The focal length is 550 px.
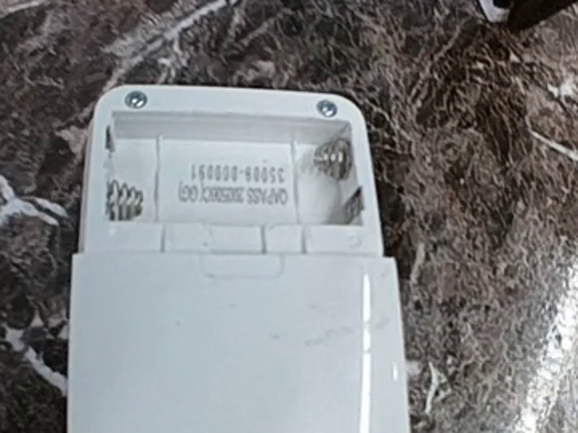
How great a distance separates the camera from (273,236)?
0.091m

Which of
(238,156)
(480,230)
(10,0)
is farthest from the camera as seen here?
(10,0)

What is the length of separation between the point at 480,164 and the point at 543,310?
67 mm

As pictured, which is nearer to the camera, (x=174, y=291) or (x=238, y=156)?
(x=174, y=291)

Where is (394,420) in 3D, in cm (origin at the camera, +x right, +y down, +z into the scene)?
(1.8, 3.3, 8.4)

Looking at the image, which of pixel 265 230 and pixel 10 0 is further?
pixel 10 0

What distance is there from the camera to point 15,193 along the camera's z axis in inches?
8.67

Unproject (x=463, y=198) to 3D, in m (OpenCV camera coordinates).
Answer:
(0.073, -0.008, 0.223)

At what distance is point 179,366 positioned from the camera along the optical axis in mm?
80

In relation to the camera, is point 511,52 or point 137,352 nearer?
point 137,352

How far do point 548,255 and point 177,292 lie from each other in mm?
182

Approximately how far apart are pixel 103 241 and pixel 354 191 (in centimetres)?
4.6

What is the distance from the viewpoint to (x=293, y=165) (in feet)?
0.355

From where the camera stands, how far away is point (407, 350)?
0.200m

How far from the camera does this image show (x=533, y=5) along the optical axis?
23.2cm

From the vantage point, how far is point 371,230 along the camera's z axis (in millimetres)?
96

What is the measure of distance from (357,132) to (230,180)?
0.026m

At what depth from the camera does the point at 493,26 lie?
25.9cm

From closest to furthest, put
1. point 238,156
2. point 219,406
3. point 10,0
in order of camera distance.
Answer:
point 219,406 → point 238,156 → point 10,0

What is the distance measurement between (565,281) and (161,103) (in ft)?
0.606

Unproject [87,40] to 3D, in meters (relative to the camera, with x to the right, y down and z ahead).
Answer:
(-0.097, -0.089, 0.251)

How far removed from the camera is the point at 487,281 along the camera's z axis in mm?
210
